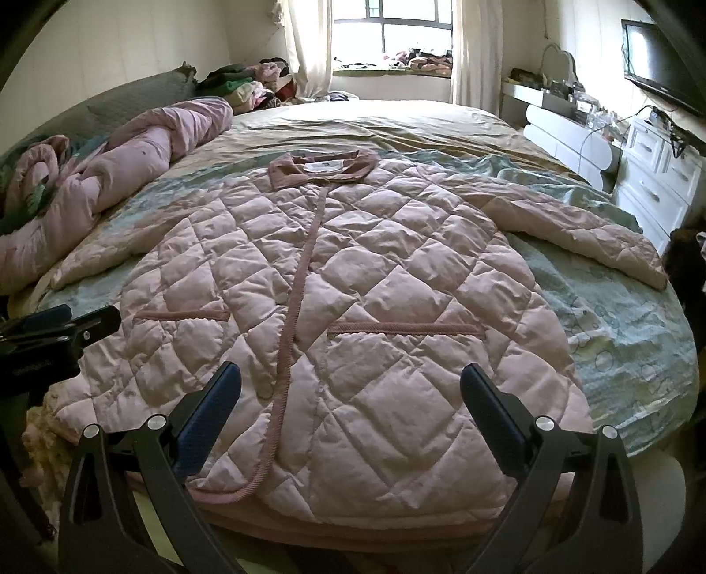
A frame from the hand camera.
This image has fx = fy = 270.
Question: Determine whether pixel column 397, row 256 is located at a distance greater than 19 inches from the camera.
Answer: no

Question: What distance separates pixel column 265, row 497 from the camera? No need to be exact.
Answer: approx. 6 inches

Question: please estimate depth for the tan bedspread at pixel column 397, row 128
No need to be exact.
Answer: approx. 31 inches

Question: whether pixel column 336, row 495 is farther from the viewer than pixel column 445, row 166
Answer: no

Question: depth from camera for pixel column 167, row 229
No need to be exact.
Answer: approx. 16 inches

